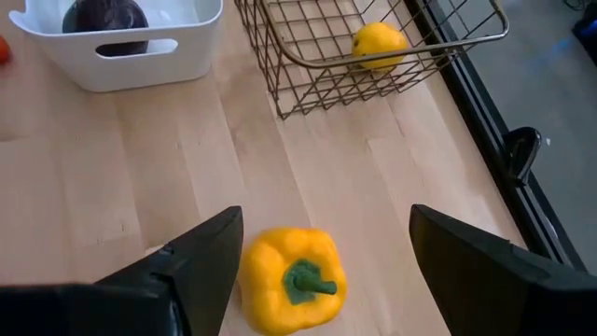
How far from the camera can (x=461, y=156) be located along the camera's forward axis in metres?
0.361

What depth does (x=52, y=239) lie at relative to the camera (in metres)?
0.228

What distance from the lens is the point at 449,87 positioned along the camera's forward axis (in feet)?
1.284

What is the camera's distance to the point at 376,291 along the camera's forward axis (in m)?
0.282

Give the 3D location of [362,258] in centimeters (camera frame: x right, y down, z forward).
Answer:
(6.1, 8.5, 28.9)

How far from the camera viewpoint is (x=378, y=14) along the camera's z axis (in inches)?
15.72

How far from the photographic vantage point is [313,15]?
0.370 metres

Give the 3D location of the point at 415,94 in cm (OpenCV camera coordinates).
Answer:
(14.5, -9.2, 37.3)

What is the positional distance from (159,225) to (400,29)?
368 mm

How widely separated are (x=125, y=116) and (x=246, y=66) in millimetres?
129

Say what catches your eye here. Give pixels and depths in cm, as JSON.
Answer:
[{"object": "yellow bell pepper", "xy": [291, 279], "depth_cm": 19.5}]

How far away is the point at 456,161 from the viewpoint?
14.02 inches

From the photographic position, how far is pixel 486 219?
0.340 m

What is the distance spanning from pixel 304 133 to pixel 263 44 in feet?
0.371

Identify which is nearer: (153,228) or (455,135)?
(153,228)

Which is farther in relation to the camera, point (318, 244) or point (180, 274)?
point (318, 244)

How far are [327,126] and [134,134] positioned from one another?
187 mm

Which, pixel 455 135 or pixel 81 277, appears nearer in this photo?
pixel 81 277
